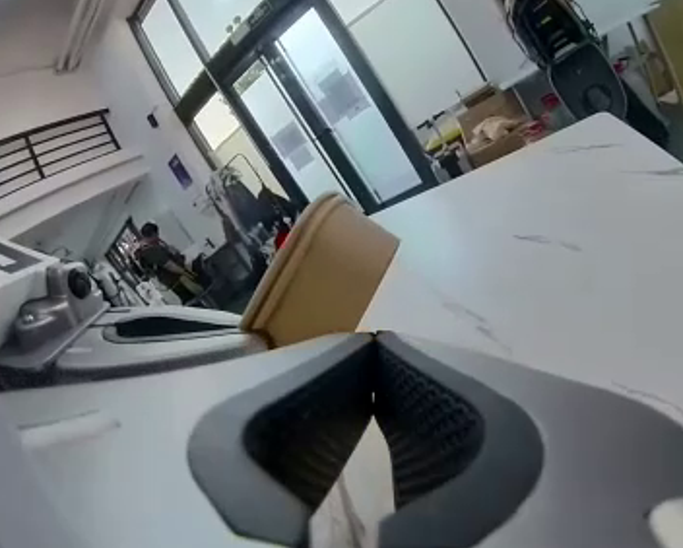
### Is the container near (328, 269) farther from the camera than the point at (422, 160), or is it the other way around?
The point at (422, 160).

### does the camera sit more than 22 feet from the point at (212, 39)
No.

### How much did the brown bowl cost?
Can't tell from the photo.

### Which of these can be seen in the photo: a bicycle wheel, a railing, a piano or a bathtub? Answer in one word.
Railing

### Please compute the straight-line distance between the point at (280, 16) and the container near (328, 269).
12.0 feet.

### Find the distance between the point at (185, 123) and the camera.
12.6 feet.

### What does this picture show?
A tilted view from a gripper's camera shows a brown paper bowl beside a white marbled tabletop, with glass doors and a person in the room behind.

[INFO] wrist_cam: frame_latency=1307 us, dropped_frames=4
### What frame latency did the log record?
1307 us

